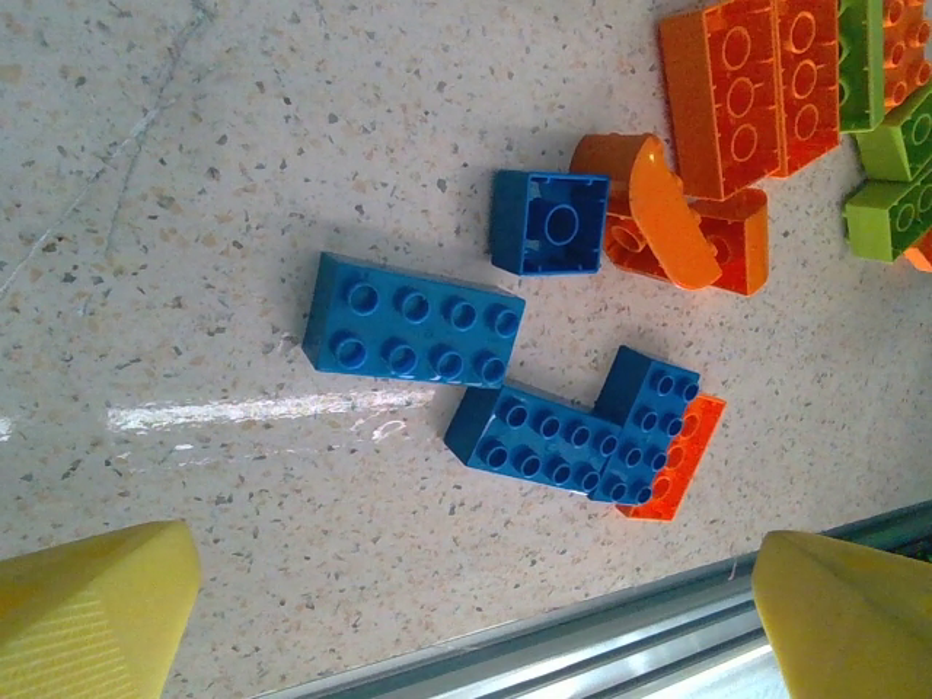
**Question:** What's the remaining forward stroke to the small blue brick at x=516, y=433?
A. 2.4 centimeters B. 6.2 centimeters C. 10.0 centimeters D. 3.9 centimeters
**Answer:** C. 10.0 centimeters

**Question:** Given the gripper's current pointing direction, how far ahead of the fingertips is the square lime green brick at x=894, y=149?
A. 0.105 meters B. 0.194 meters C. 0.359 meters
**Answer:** B. 0.194 meters

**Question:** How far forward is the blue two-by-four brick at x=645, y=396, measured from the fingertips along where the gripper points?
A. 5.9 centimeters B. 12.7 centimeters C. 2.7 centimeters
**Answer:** B. 12.7 centimeters

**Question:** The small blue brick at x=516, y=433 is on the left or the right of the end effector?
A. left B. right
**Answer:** B. right

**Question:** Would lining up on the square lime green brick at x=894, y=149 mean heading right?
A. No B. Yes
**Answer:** B. Yes

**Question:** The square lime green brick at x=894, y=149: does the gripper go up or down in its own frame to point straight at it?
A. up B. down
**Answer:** A. up

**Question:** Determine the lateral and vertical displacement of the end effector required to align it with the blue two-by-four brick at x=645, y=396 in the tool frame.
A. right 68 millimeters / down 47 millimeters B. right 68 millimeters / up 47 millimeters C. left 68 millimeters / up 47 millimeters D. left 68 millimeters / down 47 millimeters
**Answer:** A. right 68 millimeters / down 47 millimeters

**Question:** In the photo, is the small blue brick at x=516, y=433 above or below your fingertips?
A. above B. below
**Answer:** A. above

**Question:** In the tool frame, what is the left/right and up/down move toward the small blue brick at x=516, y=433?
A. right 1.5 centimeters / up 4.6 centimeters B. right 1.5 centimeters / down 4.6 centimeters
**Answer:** B. right 1.5 centimeters / down 4.6 centimeters

